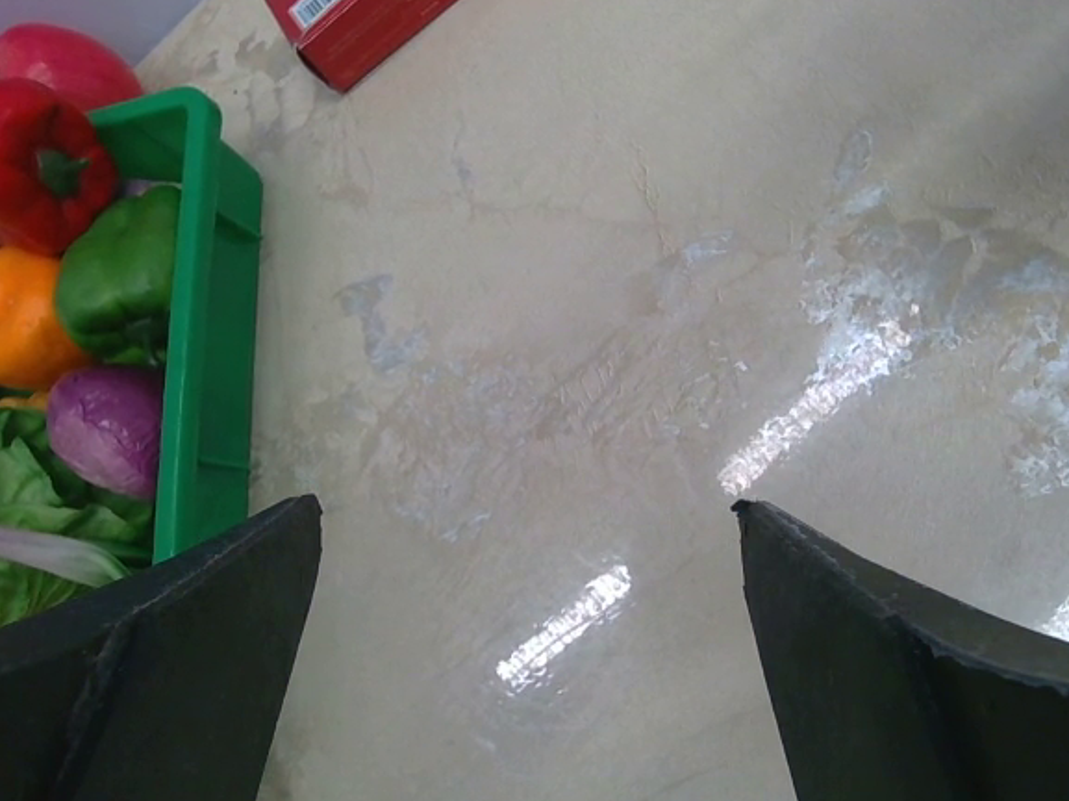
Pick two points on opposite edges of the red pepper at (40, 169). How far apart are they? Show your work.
True size ≈ 7.8 cm
Endpoints: (40, 84), (40, 253)
Size in the image = 253 − 84 = 169 px
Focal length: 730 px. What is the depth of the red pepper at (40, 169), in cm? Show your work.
Distance = focal length × true size / size in the image = 730 × 7.8 / 169 = 33.7 cm
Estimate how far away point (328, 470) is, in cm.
35.8
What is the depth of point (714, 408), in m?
0.314
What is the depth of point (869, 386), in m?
0.299
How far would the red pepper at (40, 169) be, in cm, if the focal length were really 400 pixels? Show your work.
Distance = focal length × true size / size in the image = 400 × 7.8 / 169 = 18.5 cm
